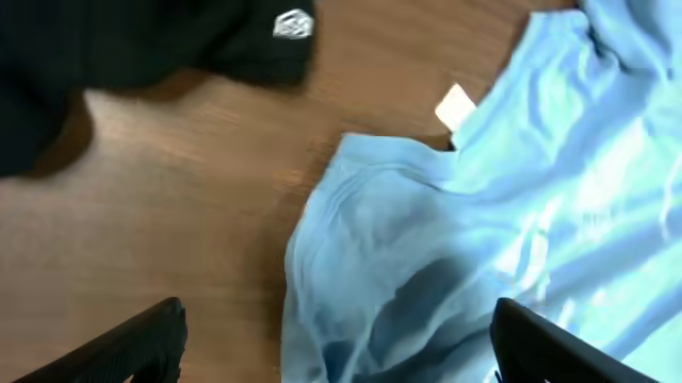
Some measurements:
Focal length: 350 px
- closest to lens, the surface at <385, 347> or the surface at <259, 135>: The surface at <259, 135>
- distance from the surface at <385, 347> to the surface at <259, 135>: 168 millimetres
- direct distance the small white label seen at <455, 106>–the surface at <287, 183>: 128 millimetres
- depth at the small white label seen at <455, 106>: 239 millimetres
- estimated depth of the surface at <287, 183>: 212 millimetres
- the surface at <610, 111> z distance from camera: 285 millimetres
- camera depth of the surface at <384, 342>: 243 millimetres
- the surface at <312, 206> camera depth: 219 millimetres
